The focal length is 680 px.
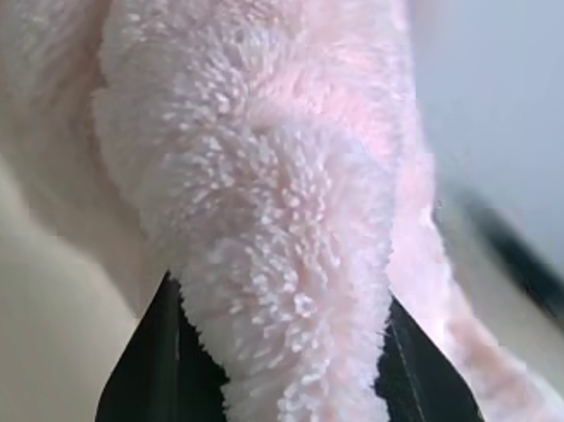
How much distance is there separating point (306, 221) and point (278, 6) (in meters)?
0.036

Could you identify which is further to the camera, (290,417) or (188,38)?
(188,38)

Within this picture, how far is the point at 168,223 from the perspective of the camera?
0.070 meters

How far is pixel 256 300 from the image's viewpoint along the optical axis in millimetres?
62

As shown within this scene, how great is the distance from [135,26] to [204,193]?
28 mm

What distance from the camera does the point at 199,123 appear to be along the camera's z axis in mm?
72

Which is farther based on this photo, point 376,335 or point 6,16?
point 6,16

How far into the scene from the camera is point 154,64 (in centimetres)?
7.9

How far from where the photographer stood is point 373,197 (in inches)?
2.76

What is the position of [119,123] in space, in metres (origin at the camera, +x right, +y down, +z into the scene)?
(-0.019, -0.011, 0.079)

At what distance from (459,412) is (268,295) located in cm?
2.1

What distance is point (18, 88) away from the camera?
0.308 feet

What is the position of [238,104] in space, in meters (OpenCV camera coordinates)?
(-0.005, -0.012, 0.074)

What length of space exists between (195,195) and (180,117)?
0.010 meters

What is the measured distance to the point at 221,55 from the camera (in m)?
0.079

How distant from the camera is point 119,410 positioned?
62 mm

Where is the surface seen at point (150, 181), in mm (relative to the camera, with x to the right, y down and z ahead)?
(-14, -3, 73)

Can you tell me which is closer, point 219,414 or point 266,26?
point 219,414

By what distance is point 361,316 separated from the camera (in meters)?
0.064

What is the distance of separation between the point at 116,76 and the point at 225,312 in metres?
0.037
